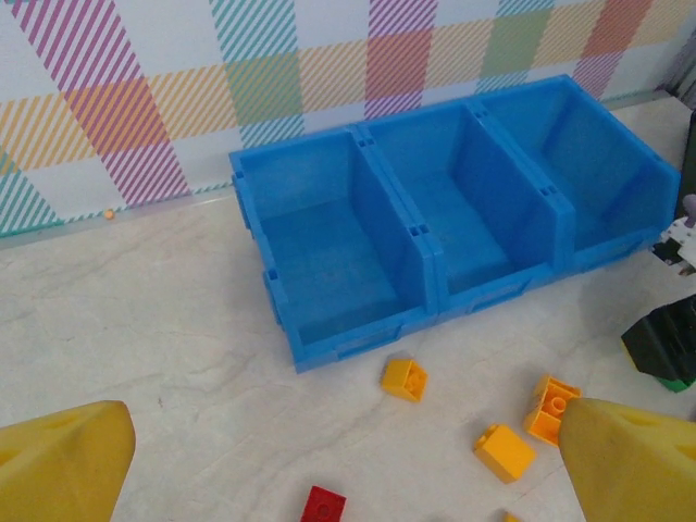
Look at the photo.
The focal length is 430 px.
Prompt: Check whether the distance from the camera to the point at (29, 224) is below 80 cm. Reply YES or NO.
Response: YES

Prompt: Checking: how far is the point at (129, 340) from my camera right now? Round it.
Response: 47 cm

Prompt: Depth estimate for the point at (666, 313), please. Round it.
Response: 38 cm

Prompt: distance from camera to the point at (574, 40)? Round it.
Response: 62 cm

